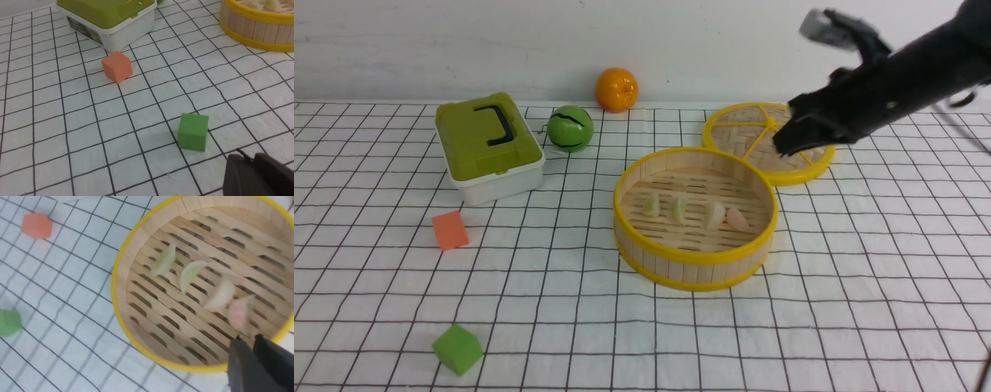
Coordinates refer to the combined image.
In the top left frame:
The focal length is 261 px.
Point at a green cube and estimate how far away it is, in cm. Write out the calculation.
Position in the image: (193, 132)
Edge pixels: (190, 150), (195, 114)
Span in pixels = √((195 - 190)² + (150 - 114)²) = 36 px
Real span ≈ 4.8 cm
Distance from the camera = focal length · real span / span in pixels = 261 · 4.8 / 36 = 34.8 cm
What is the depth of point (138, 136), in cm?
37.1
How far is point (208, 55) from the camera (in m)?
0.476
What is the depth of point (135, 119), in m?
0.393
